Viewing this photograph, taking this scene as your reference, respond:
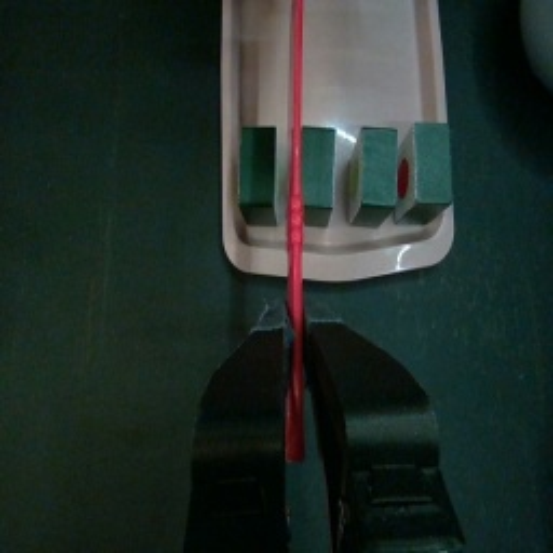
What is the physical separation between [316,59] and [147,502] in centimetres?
24.3

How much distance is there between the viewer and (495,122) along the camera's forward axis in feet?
0.761

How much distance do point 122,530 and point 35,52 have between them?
0.255 meters

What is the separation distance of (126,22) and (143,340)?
175mm

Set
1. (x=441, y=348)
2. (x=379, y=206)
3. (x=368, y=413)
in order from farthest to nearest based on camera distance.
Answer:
(x=441, y=348) → (x=379, y=206) → (x=368, y=413)

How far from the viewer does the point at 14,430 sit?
0.695 ft

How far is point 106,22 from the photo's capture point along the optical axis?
0.248 meters

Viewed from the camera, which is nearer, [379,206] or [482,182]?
[379,206]

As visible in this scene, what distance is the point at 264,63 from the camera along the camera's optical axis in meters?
0.237

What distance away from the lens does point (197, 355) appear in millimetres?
216

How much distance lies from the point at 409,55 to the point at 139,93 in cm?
19.1

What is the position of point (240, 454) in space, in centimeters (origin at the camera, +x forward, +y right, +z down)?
(7.1, -0.8, 2.8)

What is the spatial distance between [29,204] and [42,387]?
3.70 inches

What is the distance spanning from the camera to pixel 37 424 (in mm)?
212

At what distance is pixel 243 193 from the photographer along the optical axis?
0.192 metres

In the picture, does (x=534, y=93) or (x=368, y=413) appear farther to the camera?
(x=534, y=93)

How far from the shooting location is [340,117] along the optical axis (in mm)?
229

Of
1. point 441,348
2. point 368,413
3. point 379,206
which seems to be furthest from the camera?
point 441,348

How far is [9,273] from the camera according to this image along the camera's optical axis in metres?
0.224

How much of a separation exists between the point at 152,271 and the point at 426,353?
0.181 meters

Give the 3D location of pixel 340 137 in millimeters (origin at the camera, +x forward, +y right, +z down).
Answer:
(227, 42, -69)

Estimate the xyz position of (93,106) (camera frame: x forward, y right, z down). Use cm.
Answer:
(23.9, -13.1, -8.9)
